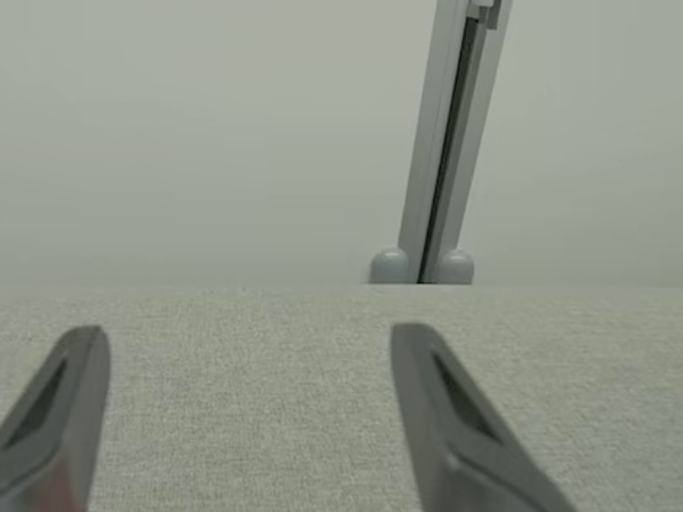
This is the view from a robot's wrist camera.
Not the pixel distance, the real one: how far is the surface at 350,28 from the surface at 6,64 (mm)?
323 millimetres or so.
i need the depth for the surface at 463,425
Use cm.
8.6 centimetres.
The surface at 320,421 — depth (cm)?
The depth is 30.1 centimetres.
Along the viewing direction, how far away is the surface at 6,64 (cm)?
The surface at 6,64 sits about 63.9 centimetres away.
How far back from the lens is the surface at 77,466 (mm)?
I'd estimate 80 millimetres.
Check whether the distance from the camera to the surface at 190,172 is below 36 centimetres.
No
